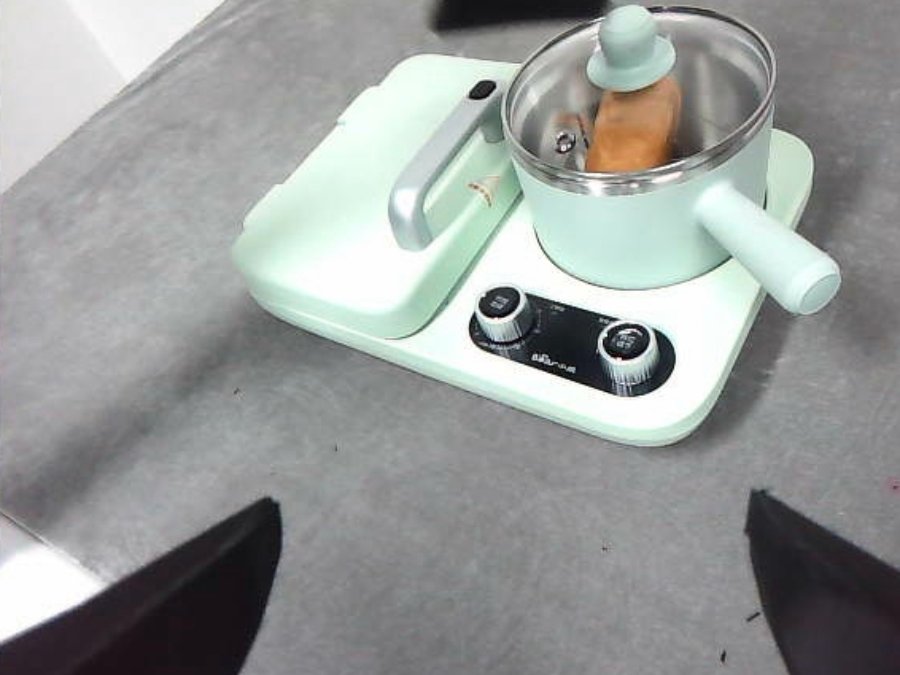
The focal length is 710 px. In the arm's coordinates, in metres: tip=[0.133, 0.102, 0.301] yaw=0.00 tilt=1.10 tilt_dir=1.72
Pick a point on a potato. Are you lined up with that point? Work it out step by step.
Potato: pixel (633, 123)
Where the gripper would land if it went straight down: below the image
Gap right in the image ≈ 0.033 m
Gap up in the image ≈ 0.304 m
Image right, in the arm's axes = (cos(yaw), sin(yaw)) = (cos(0.00), sin(0.00)) = (1.000, 0.000)
Image up, in the arm's axes = (-sin(yaw), cos(yaw)) = (0.000, 1.000)
Move = gap right · image right + gap up · image up = 0.033 · (1.000, 0.000) + 0.304 · (0.000, 1.000) = (0.033, 0.304) m
New position = tip + move = (0.133, 0.102) + (0.033, 0.304) = (0.166, 0.406) m
Length of the move = √(0.033² + 0.304²) = 0.306 m
Lined up (within 0.02 m)? 0.306 ≥ 0.02, so no
